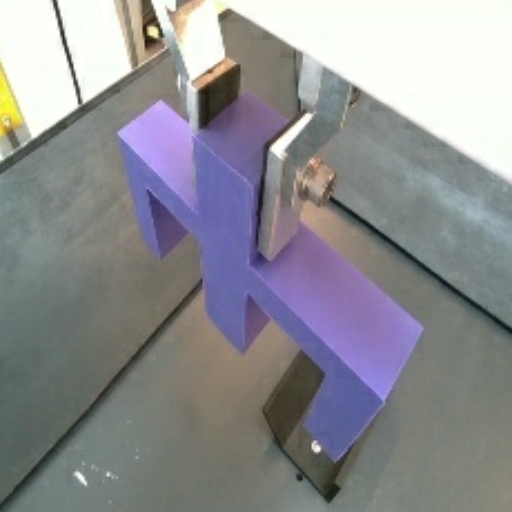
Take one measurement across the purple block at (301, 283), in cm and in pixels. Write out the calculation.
Real size ≈ 16.5 cm
Opposite edges: (152, 107), (390, 387)
Size in the image = √((390 − 152)² + (387 − 107)²) = 367 px
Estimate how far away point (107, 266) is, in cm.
39.5
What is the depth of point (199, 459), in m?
0.358
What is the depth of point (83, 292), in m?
0.381
